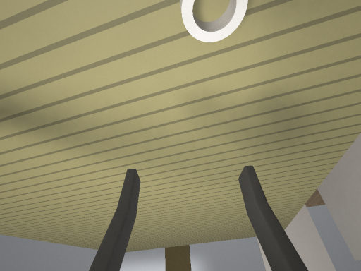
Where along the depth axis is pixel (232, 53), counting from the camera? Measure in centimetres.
18.5 centimetres
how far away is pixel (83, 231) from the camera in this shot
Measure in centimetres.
73.7 centimetres
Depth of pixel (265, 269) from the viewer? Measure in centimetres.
128.8 centimetres
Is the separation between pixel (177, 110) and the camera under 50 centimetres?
yes
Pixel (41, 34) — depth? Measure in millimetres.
160 millimetres
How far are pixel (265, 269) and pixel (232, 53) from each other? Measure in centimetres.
158.4 centimetres
